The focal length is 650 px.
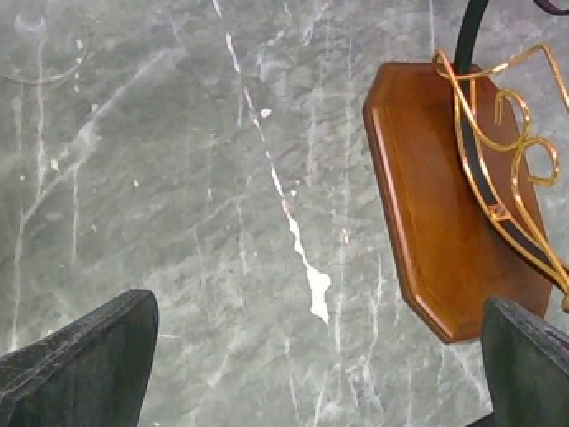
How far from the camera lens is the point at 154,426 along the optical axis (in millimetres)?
377

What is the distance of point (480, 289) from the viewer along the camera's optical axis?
464mm

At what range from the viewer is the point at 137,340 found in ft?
0.435

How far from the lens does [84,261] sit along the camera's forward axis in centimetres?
38.8

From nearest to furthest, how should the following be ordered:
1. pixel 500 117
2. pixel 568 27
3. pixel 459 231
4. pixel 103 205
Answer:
pixel 103 205, pixel 459 231, pixel 500 117, pixel 568 27

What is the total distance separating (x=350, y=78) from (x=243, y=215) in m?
0.142

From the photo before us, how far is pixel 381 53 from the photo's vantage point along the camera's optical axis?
50.5 centimetres

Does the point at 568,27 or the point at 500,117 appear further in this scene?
the point at 568,27

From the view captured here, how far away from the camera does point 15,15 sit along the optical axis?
41.3 centimetres

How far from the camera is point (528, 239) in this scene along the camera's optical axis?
1.451 ft

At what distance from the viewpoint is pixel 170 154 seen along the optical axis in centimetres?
42.4

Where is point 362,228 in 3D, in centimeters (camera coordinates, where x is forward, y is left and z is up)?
(45.8, -5.5, -1.1)

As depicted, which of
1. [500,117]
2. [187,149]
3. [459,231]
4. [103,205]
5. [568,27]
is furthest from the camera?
[568,27]

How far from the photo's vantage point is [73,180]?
0.399 metres

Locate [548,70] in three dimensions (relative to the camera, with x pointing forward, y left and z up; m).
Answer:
(0.567, -0.237, 0.129)

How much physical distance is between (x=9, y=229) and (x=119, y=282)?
69 mm

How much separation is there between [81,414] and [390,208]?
1.229 ft

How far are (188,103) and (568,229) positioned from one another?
1.068 ft

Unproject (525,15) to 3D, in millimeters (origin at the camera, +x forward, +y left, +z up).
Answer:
(575, -219, 180)

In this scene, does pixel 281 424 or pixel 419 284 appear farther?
pixel 419 284

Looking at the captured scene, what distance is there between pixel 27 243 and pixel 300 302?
0.562ft

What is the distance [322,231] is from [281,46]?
0.140m

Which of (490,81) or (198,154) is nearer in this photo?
(198,154)
